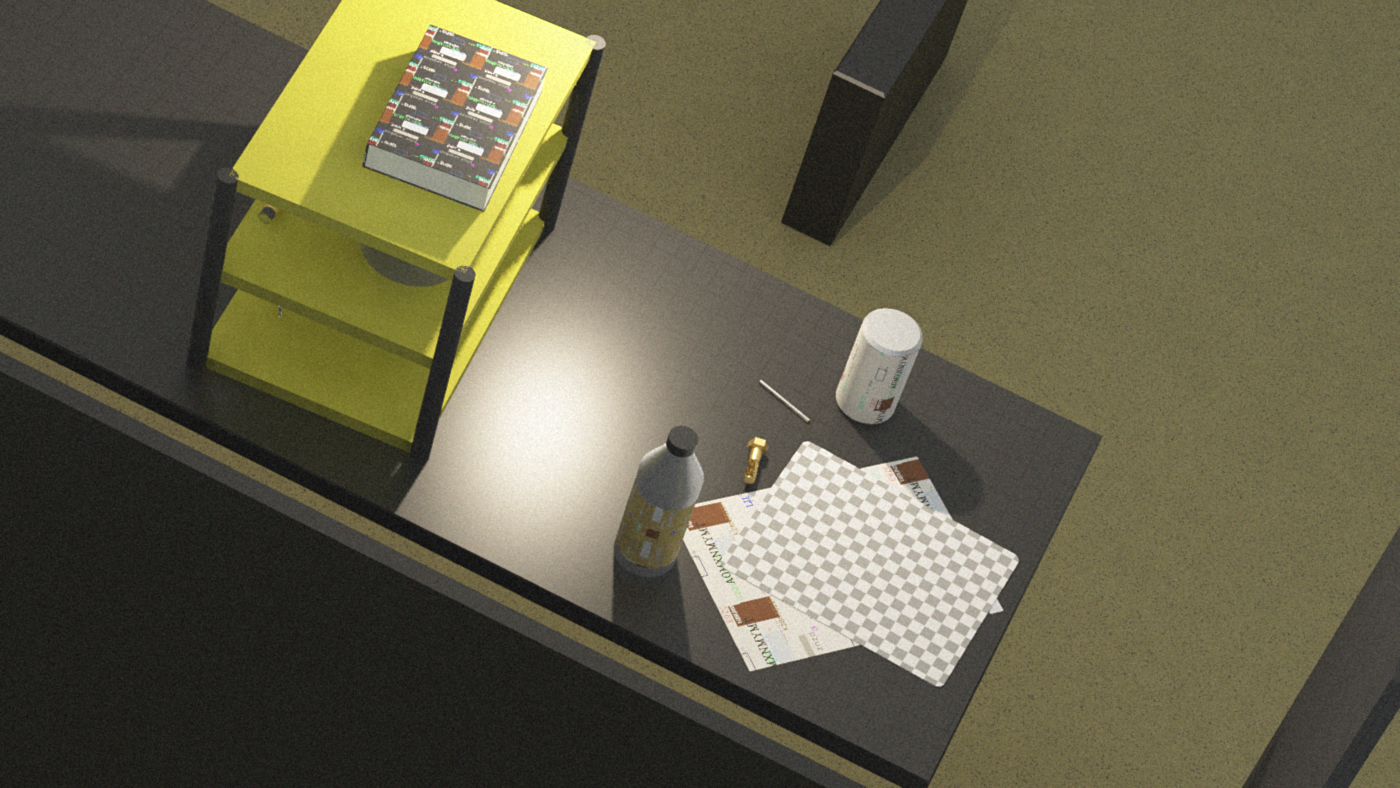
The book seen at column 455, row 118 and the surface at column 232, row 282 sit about 28 centimeters from each other.
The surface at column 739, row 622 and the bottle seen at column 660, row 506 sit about 16 centimeters from each other.
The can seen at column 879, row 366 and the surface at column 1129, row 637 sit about 105 centimeters from each other.
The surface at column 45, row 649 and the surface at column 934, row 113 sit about 208 centimeters from each other.
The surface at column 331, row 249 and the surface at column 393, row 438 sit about 21 centimeters from each other.
